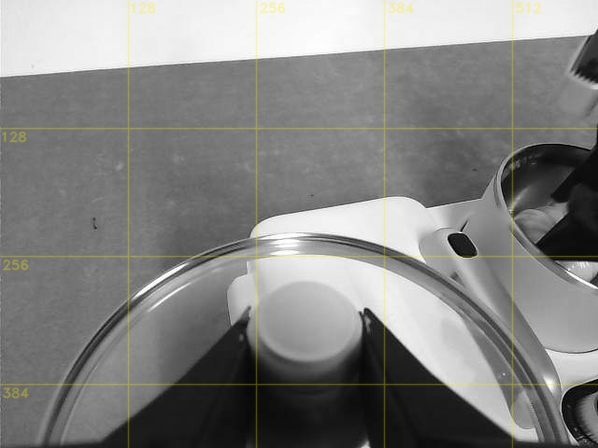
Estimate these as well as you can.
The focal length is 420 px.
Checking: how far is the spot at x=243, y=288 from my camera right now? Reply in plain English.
Looks like 16.3 centimetres.

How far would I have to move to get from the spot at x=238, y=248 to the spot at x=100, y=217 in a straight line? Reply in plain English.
Estimated: 32.5 centimetres.

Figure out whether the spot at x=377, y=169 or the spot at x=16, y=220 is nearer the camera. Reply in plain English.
The spot at x=16, y=220 is closer to the camera.

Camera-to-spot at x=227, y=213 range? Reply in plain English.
About 46.1 centimetres from the camera.

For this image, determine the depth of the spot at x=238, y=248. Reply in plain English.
Its depth is about 16.8 centimetres.

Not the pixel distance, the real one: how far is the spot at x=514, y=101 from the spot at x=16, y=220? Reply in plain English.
That's roughly 67.5 centimetres.

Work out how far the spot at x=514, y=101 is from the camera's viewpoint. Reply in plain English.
Somewhere near 65.4 centimetres.

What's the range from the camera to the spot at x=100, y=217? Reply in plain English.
Approximately 43.7 centimetres.

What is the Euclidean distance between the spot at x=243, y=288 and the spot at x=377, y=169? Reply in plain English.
Roughly 39.4 centimetres in a straight line.

